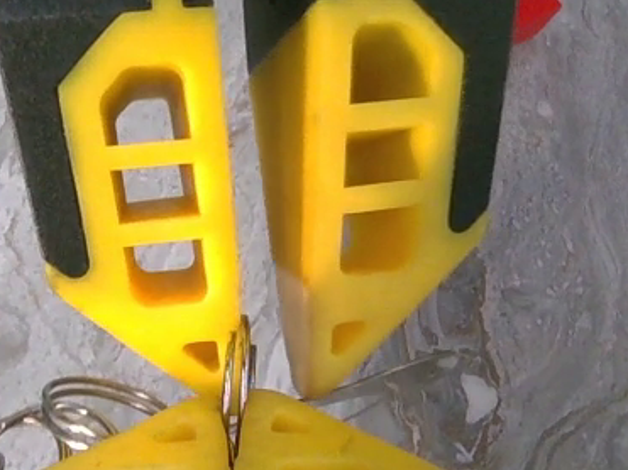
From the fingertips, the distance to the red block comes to 36.4 centimetres.
